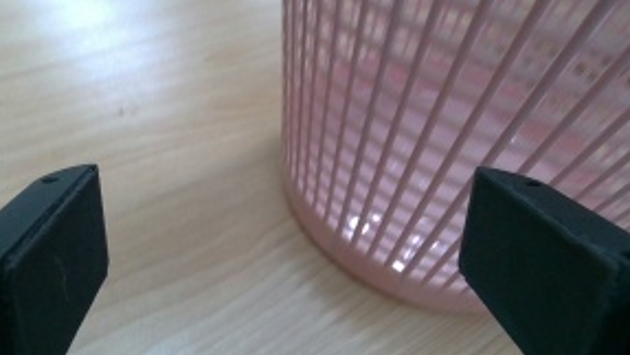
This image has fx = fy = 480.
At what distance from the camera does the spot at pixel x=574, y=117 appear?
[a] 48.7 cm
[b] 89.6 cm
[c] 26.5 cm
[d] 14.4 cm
d
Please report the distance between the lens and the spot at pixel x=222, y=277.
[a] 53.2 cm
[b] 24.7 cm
b
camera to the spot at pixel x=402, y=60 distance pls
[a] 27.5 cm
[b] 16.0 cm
b
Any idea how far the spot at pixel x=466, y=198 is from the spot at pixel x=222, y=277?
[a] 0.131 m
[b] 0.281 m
a
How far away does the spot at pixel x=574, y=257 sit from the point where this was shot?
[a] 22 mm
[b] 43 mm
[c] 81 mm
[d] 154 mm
c
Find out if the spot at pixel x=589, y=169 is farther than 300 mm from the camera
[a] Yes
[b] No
b
